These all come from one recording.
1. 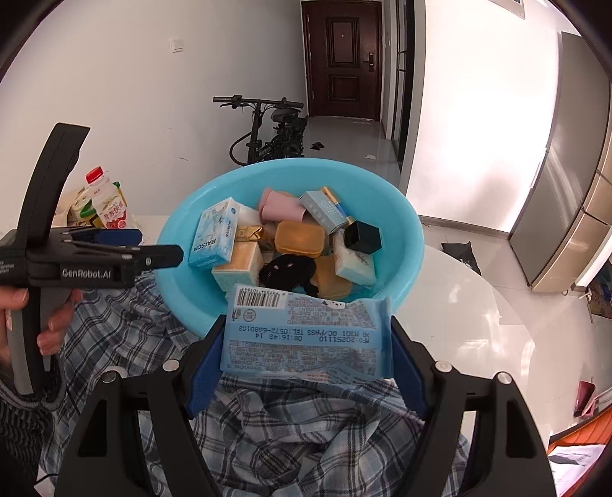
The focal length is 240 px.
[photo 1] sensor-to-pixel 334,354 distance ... 0.09 m
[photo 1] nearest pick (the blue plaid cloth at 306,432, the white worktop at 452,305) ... the blue plaid cloth
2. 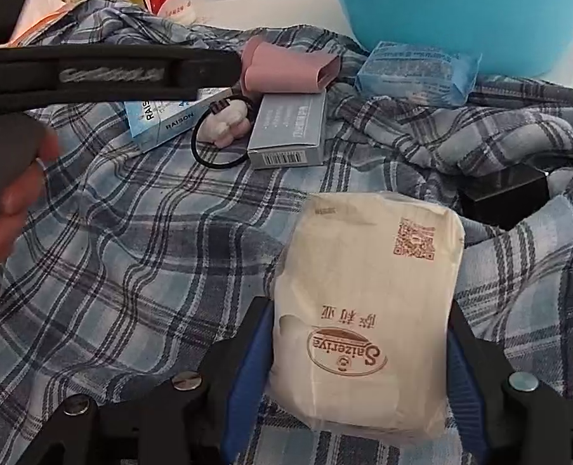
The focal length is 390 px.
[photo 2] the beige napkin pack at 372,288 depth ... 0.11 m
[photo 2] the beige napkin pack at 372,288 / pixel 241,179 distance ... 0.17 m
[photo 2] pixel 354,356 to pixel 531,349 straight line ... 0.10 m
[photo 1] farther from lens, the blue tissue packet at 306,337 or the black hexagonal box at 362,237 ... the black hexagonal box
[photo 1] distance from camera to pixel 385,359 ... 0.09 m
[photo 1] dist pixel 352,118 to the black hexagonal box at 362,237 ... 4.04 m
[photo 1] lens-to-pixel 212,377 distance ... 0.08 m
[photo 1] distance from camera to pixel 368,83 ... 2.94 m
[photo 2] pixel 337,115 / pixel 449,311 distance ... 0.19 m
